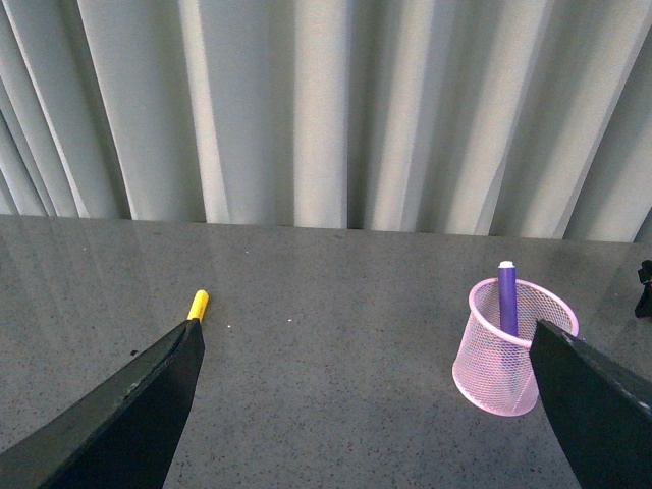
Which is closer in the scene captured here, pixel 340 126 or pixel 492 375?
pixel 492 375

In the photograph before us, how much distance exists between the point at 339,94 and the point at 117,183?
0.393 metres

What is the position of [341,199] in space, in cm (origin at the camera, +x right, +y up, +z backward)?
(2.5, 8.0, -63.9)

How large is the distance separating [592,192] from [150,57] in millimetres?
700

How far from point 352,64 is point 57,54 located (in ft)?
1.289

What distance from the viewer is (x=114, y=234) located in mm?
622

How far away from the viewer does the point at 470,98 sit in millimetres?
570

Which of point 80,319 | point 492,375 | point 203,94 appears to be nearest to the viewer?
point 492,375

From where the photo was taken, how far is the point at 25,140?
0.589m

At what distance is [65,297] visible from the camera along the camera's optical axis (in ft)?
1.617

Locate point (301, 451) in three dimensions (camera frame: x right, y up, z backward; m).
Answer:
(-0.021, -0.166, -0.335)

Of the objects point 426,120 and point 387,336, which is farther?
point 426,120

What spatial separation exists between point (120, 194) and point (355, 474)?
57.7 centimetres

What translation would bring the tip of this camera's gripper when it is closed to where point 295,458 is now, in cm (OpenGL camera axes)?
(-3.3, -14.8, -22.8)

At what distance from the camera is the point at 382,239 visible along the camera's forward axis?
64.3 centimetres

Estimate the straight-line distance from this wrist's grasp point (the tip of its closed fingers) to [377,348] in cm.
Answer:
35.1

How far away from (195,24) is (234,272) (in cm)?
31.5

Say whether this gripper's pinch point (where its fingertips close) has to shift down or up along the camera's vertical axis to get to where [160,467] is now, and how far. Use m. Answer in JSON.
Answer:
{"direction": "down", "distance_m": 0.022}

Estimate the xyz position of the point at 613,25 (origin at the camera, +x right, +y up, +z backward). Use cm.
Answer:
(35.8, 27.9, -50.2)

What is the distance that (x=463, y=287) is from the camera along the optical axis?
54.4cm

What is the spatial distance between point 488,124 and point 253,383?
0.457 meters

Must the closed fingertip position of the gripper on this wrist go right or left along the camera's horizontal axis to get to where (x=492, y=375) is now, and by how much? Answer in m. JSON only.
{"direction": "right", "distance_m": 0.138}

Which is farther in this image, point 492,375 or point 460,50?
point 460,50

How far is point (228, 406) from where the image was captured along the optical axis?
14.51 inches

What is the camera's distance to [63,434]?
0.063m

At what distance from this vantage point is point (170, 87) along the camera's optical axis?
581 millimetres

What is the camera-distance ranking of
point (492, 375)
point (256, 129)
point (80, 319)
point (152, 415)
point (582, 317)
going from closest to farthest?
point (152, 415) → point (492, 375) → point (80, 319) → point (582, 317) → point (256, 129)
